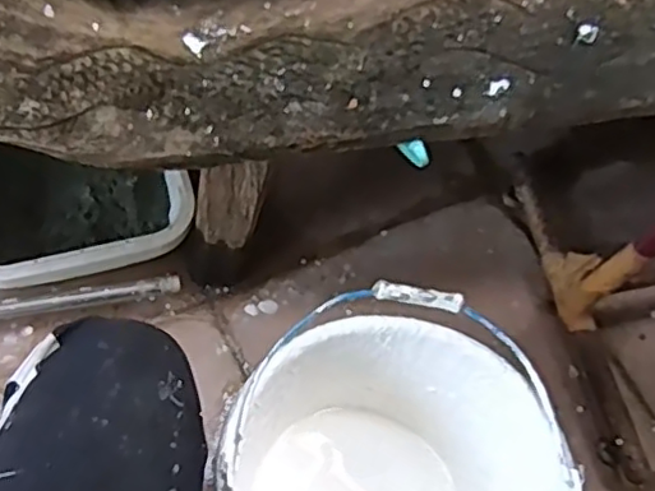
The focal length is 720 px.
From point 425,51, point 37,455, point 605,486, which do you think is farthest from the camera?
point 605,486

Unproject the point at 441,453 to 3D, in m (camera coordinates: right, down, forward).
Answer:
(0.111, 0.216, 0.760)

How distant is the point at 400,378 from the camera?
729 mm

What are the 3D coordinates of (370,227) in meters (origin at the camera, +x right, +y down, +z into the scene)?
(0.045, -0.016, 0.955)

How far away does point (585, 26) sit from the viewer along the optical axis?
70.9cm

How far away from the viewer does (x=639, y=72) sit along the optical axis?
0.726 m

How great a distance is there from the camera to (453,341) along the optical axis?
684 mm

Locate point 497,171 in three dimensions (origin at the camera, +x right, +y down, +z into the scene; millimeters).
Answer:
(198, -83, 1010)

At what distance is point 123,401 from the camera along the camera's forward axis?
0.525 m

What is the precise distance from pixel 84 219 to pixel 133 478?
0.441 meters

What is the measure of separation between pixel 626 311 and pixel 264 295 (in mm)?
428

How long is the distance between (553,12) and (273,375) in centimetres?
38.2

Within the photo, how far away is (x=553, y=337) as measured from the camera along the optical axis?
926 mm

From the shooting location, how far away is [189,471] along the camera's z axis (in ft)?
1.826

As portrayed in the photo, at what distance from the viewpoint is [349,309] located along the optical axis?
662mm

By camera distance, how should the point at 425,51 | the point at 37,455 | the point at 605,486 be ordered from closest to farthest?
the point at 37,455
the point at 425,51
the point at 605,486

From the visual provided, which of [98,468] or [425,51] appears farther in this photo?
[425,51]

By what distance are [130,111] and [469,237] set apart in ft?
1.672

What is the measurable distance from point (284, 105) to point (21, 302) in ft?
1.216

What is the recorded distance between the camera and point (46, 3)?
0.563 m

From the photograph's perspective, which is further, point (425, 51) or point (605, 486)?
point (605, 486)

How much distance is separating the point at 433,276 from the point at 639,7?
13.61 inches

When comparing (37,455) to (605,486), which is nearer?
(37,455)
